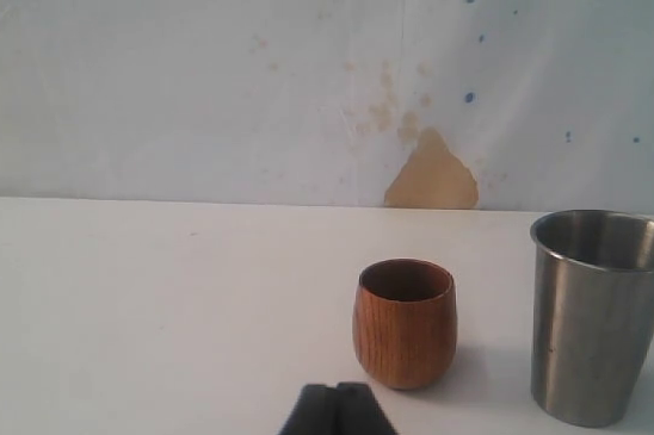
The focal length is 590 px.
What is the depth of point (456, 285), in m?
0.556
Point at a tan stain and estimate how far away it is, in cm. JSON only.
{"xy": [435, 179], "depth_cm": 68.4}
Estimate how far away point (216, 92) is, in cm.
66.9
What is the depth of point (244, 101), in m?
0.670
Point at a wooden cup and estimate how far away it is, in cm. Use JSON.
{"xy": [405, 309], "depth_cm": 39.1}
